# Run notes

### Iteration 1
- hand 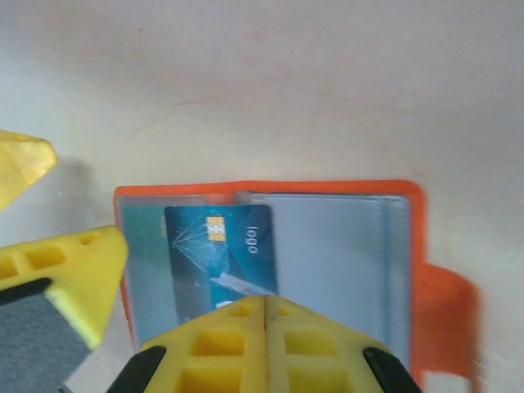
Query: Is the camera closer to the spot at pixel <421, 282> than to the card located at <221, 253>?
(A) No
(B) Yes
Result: (B) Yes
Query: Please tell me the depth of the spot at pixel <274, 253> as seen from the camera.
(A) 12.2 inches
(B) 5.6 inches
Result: (B) 5.6 inches

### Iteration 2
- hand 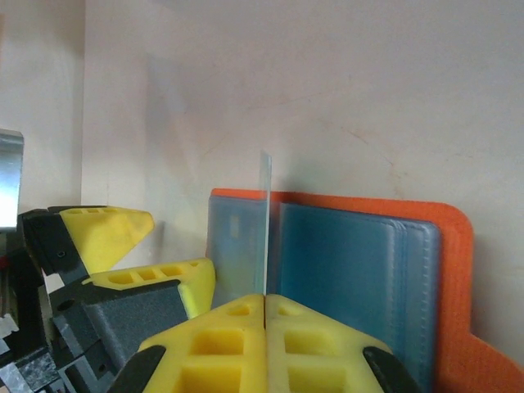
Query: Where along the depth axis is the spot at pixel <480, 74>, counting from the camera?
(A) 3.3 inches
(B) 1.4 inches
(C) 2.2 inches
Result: (A) 3.3 inches
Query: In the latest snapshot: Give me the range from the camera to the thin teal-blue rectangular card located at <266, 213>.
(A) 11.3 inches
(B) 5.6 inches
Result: (B) 5.6 inches
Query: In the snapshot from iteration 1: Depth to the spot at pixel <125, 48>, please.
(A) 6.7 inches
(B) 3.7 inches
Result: (A) 6.7 inches
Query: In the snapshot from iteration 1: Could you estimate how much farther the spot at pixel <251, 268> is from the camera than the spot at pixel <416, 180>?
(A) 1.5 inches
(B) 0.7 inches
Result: (A) 1.5 inches
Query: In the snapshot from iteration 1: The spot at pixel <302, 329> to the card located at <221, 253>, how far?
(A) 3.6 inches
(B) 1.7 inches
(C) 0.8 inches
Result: (A) 3.6 inches
